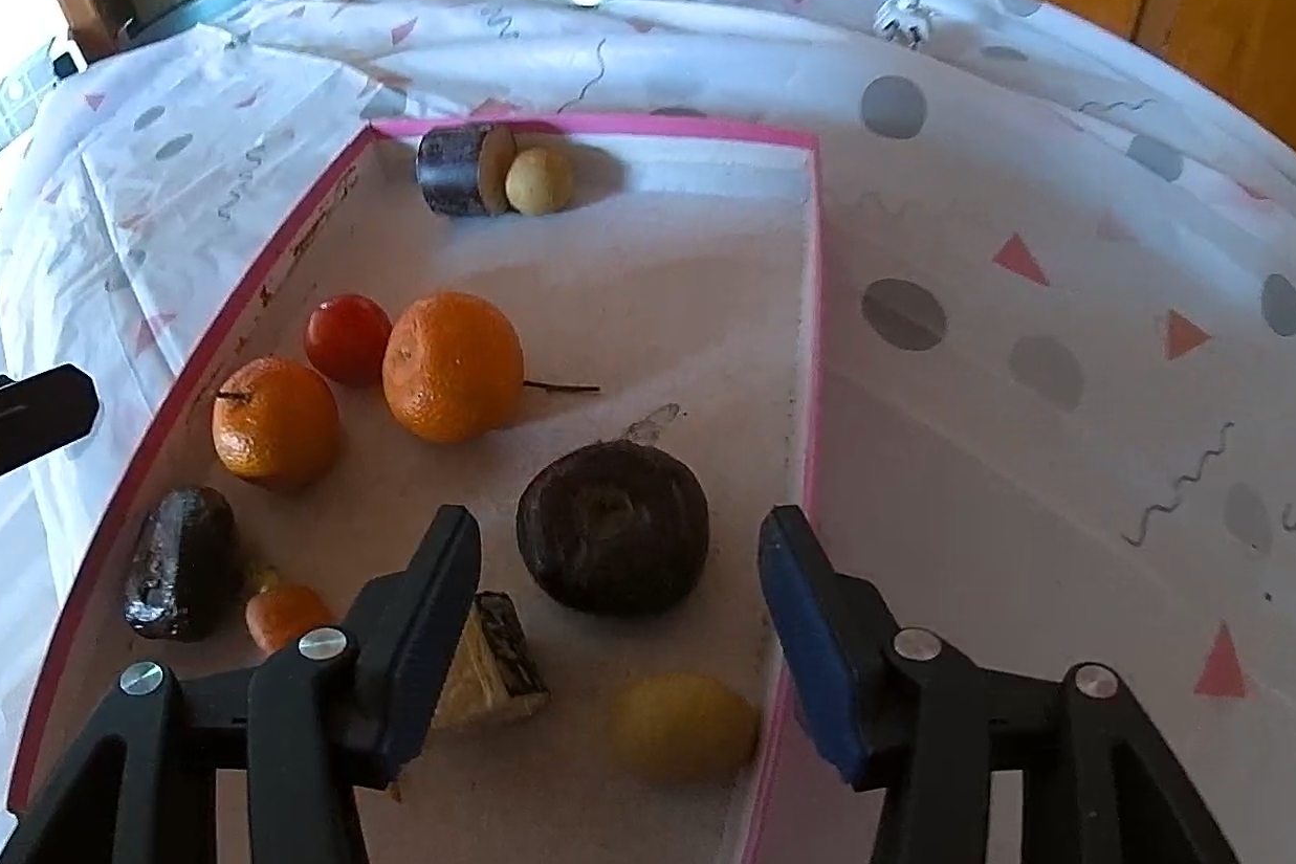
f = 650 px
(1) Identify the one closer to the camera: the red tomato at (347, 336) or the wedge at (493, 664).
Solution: The wedge.
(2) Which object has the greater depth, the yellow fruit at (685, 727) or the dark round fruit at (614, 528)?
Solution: The dark round fruit.
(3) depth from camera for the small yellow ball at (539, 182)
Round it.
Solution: 22 centimeters.
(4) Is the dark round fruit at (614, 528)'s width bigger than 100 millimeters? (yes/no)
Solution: No.
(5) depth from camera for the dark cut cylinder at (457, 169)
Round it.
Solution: 22 centimeters.
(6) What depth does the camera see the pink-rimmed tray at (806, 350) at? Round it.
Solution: 17 centimeters.
